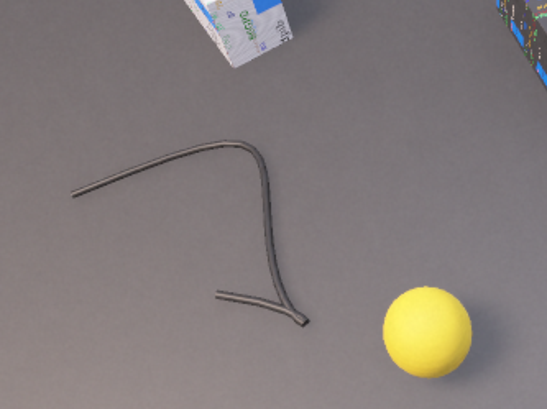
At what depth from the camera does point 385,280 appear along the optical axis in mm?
505

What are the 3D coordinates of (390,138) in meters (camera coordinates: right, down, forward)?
(0.101, -0.057, 0.577)

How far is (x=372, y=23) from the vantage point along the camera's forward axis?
66.5cm

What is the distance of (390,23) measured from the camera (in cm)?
65.9

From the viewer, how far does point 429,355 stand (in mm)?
417

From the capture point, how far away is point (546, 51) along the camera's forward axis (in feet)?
1.738

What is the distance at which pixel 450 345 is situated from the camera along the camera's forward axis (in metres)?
0.416

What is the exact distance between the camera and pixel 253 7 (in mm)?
637

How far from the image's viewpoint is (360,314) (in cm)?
49.5

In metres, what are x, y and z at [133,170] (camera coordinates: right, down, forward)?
(-0.124, -0.032, 0.628)

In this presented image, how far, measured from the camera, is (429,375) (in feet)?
1.404
